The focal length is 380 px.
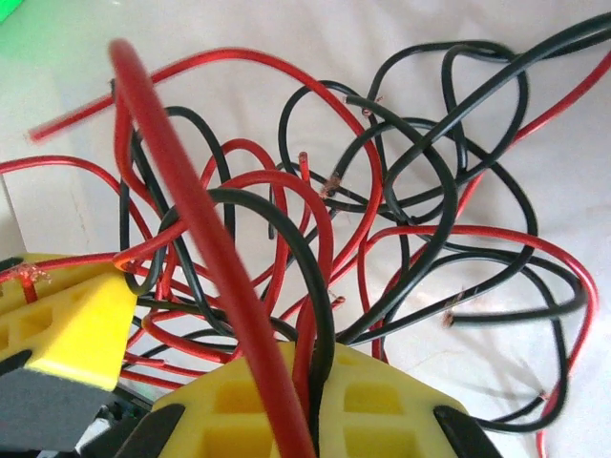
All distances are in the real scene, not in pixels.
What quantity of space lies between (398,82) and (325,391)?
14.0cm

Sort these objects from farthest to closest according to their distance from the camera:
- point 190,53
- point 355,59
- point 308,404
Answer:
point 190,53, point 355,59, point 308,404

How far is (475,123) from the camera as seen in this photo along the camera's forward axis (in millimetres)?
151

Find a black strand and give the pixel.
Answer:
[323,296]

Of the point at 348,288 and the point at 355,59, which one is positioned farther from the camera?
the point at 348,288

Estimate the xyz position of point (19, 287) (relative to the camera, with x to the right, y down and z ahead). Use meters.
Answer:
(-0.103, 0.021, 0.135)

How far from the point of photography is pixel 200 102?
0.790 feet

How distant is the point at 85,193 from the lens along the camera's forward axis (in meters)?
0.369

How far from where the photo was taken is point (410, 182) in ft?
0.570

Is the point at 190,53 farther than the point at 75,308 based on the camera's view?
Yes

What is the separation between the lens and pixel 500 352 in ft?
0.556

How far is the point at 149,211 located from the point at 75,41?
0.154 meters

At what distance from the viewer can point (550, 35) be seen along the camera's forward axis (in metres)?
0.130

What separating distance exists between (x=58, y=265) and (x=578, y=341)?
20.4 centimetres

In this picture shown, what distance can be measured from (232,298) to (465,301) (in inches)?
5.92

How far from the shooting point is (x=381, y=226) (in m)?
0.188

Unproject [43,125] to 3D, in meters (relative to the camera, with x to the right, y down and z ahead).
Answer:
(-0.270, -0.107, 0.385)

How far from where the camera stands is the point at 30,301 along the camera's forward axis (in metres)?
0.131
